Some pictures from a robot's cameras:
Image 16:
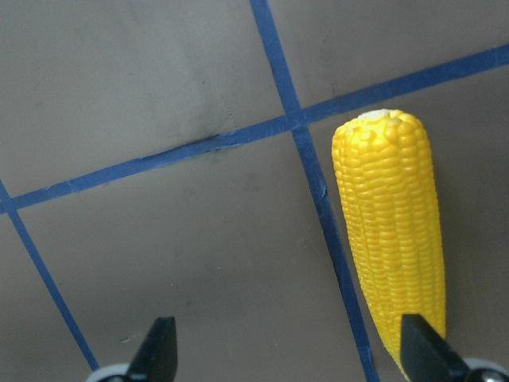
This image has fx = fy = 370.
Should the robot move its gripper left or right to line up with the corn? right
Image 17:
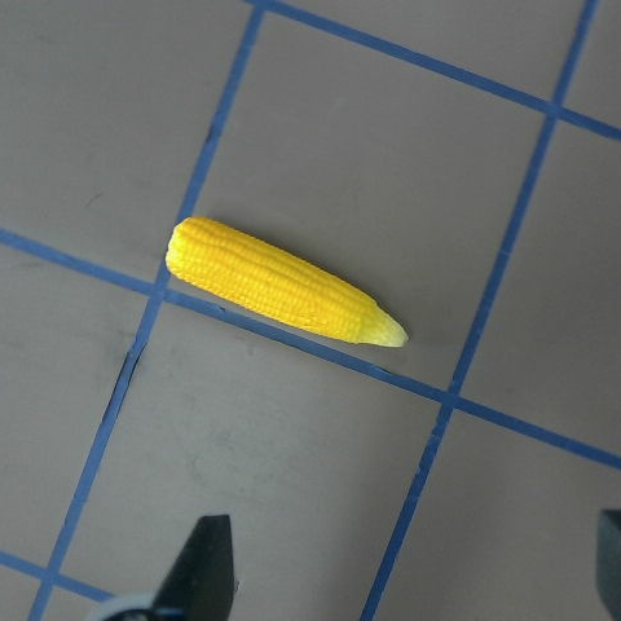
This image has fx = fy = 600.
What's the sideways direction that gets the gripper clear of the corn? right
